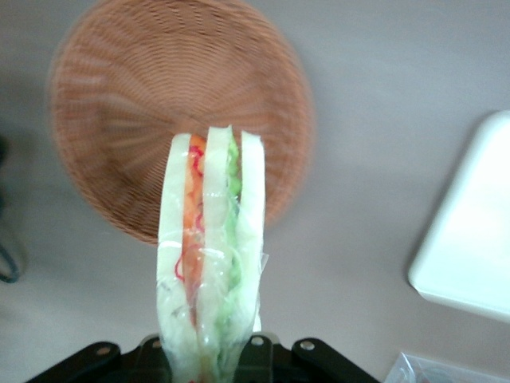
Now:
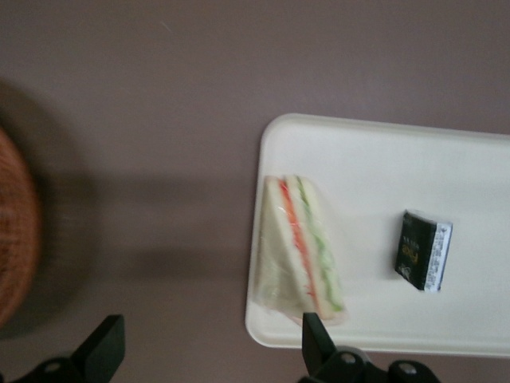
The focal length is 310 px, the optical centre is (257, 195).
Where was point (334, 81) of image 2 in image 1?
out of view
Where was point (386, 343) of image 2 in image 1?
out of view
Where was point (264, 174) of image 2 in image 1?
[468, 155]
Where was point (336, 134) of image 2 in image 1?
out of view
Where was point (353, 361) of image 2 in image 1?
on the gripper
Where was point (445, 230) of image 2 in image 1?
out of view
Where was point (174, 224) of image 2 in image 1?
[379, 181]
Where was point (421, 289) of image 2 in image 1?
out of view
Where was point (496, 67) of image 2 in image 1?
out of view
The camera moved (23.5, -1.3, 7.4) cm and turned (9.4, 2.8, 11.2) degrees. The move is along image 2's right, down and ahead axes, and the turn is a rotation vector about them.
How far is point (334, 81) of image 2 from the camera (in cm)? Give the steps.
Same point in image 1: out of view, so can't triangulate
Depth ≈ 32.9 cm
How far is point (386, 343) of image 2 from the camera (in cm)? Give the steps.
Same point in image 1: out of view, so can't triangulate
Depth ≈ 38.0 cm
